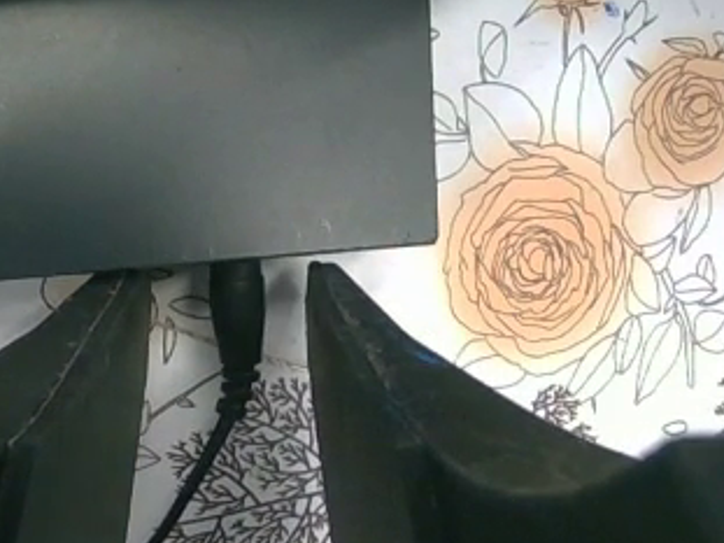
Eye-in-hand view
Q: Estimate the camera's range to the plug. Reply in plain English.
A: The plug sits 5.7in from the camera.
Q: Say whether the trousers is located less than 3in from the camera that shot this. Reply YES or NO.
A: I don't see the trousers anywhere in the frame.
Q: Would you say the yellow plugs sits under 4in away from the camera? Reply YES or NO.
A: I can't see the yellow plugs here.
